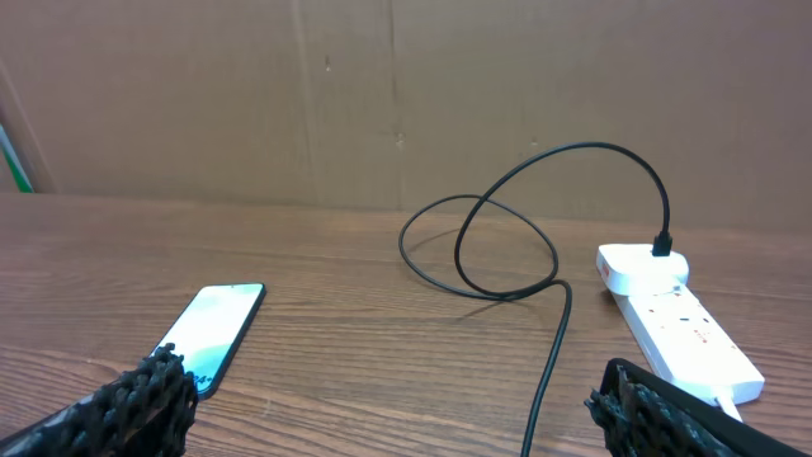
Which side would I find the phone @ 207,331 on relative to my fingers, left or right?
Left.
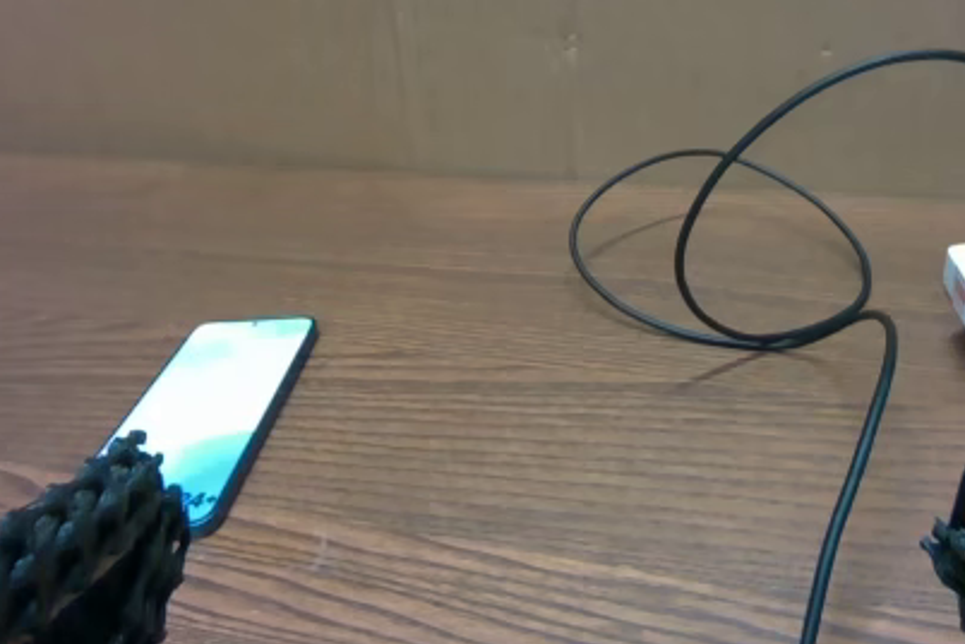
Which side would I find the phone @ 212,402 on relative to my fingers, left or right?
Left.
